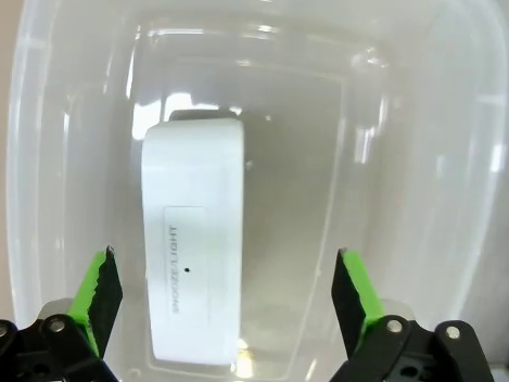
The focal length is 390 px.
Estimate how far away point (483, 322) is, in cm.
110.8
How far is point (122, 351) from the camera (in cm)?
27.6
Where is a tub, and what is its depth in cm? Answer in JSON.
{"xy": [46, 52], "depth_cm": 15.0}
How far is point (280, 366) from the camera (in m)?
0.272
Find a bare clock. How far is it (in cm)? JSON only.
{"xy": [193, 237], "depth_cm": 18.3}
